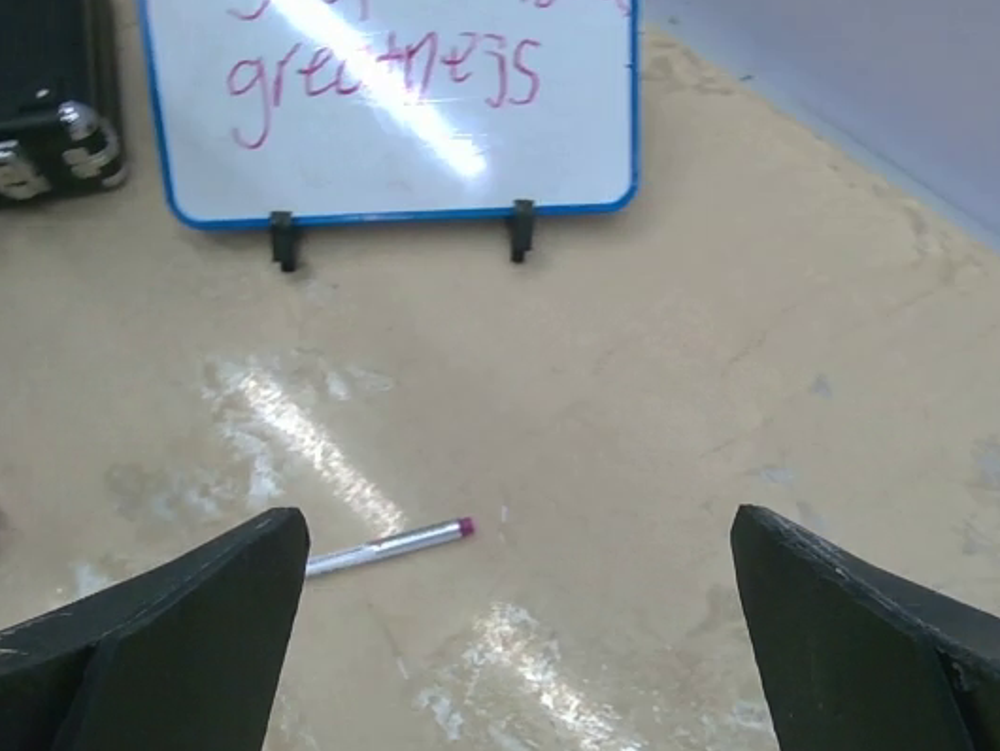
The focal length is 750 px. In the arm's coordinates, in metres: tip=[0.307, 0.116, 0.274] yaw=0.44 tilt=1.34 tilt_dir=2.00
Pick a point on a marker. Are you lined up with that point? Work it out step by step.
Marker: pixel (453, 531)
Where the gripper would land, going straight down: (499, 694)
Offset right in the image ≈ -0.027 m
Offset up in the image ≈ 0.084 m
Image right, in the arm's axes = (cos(yaw), sin(yaw)) = (cos(0.44), sin(0.44)) = (0.905, 0.426)
Image up, in the arm's axes = (-sin(yaw), cos(yaw)) = (-0.426, 0.905)
Move = offset right · image right + offset up · image up = -0.027 · (0.905, 0.426) + 0.084 · (-0.426, 0.905) = (-0.060, 0.065) m
Goal = tip + move = (0.307, 0.116) + (-0.060, 0.065) = (0.247, 0.181) m
Distance to move = √((-0.060)² + 0.065²) = 0.088 m
Lined up (within 0.02 m)? 0.088 ≥ 0.02, so no
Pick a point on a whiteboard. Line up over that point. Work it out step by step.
Whiteboard: pixel (317, 93)
Where the gripper would land, going straight down: (499, 694)
Offset right in the image ≈ -0.119 m
Offset up in the image ≈ 0.337 m
Image right, in the arm's axes = (cos(yaw), sin(yaw)) = (cos(0.44), sin(0.44)) = (0.905, 0.426)
Image up, in the arm's axes = (-sin(yaw), cos(yaw)) = (-0.426, 0.905)
Move = offset right · image right + offset up · image up = -0.119 · (0.905, 0.426) + 0.337 · (-0.426, 0.905) = (-0.251, 0.254) m
Goal = tip + move = (0.307, 0.116) + (-0.251, 0.254) = (0.056, 0.370) m
Distance to move = √((-0.251)² + 0.254²) = 0.357 m
Lined up before the move (within 0.02 m)? 0.357 ≥ 0.02, so no
